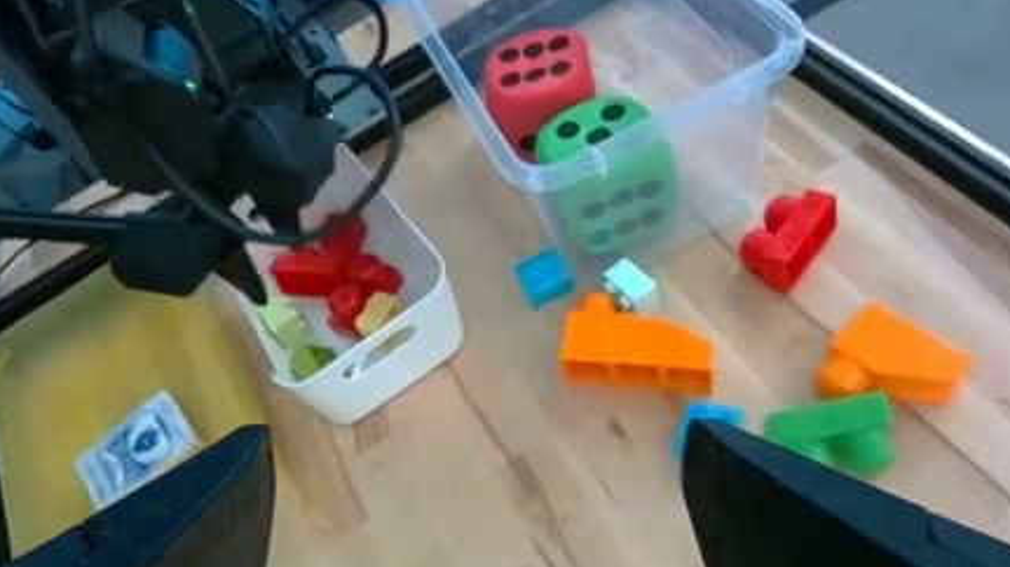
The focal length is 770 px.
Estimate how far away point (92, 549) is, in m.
0.069
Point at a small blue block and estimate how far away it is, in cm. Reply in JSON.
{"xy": [544, 272], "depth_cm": 55.1}
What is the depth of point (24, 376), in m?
0.664
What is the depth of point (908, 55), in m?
1.695
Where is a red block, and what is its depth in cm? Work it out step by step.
Position in the image: (779, 247)
Opposite edges: (758, 275), (820, 192)
Apparent span = √((820 - 758)² + (275 - 192)²) = 104 px
Real span ≈ 6.7 cm
Depth = focal length · real span / apparent span = 770 · 6.7 / 104 = 49.6 cm
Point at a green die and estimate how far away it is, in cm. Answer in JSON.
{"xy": [617, 207], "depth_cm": 47.2}
